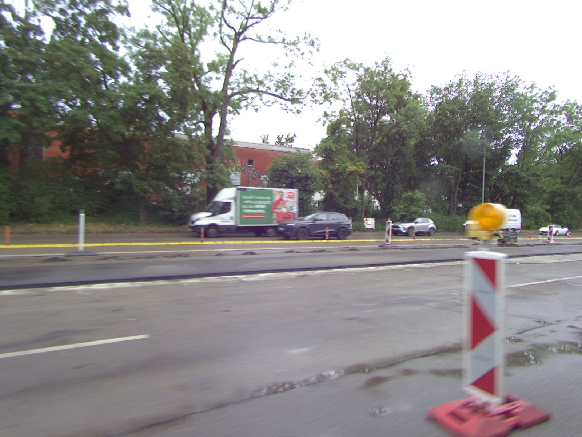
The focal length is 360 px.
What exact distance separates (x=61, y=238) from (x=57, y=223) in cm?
468

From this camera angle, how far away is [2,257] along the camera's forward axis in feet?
30.9

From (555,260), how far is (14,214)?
25.7m

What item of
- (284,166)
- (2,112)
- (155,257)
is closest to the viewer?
(155,257)

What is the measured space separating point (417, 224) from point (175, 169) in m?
19.0

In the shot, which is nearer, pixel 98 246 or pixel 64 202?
pixel 98 246

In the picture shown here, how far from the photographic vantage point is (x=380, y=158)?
110 ft

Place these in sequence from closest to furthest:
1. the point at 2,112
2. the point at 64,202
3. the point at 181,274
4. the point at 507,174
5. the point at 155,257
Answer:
the point at 181,274
the point at 155,257
the point at 2,112
the point at 64,202
the point at 507,174

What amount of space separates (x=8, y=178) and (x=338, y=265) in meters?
18.2

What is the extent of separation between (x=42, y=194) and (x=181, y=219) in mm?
7610

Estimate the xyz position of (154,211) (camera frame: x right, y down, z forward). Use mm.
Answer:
(-8957, -421, 23480)

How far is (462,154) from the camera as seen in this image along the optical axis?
3663 centimetres

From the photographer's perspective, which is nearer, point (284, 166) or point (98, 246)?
point (98, 246)

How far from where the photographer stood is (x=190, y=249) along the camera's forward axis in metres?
13.0

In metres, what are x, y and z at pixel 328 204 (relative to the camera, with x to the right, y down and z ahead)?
(3.27, -1.15, 31.03)

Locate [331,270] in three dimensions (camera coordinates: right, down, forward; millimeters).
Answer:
(1142, 1406, 10067)

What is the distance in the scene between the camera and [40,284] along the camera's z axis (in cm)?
702

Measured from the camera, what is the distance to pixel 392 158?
112 ft

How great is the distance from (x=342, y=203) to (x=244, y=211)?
12271 millimetres

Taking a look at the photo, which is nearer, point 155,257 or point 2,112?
point 155,257

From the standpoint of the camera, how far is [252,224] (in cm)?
2162

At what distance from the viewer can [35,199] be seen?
62.0 feet

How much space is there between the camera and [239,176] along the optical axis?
33145mm
